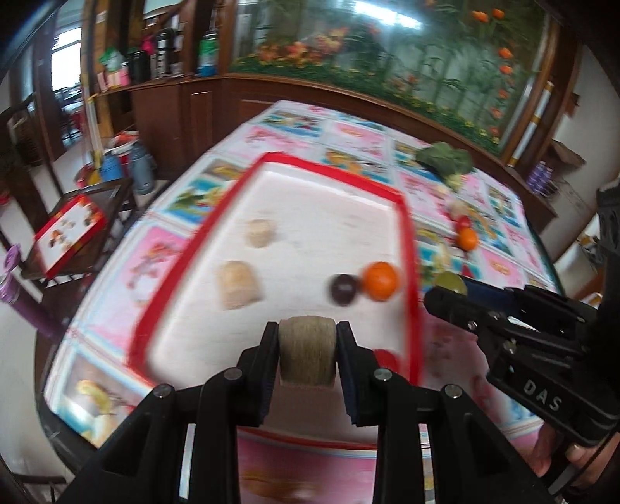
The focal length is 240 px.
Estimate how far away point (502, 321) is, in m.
0.086
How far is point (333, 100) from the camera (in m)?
1.005
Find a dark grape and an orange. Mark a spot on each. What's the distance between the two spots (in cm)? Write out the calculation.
Dark grape: at (342, 289), depth ≈ 18.9 cm
Orange: at (380, 279), depth ≈ 19.4 cm
Offset in the image plane ≈ 3.4 cm
Depth offset = 19.4 − 18.9 = 0.5 cm
Straight-line distance = √(offset in the image plane² + depth offset²) = √(3.4² + 0.5²) = 3.4 cm
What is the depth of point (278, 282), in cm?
20.4
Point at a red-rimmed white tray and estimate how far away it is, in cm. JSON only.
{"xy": [406, 236], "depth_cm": 24.9}
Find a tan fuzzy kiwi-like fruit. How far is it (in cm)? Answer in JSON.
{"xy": [307, 354], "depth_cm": 9.9}
